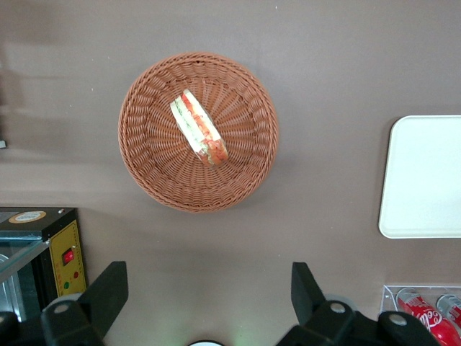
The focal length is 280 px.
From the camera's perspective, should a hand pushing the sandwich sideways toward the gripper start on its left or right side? Left
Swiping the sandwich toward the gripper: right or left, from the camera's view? Right
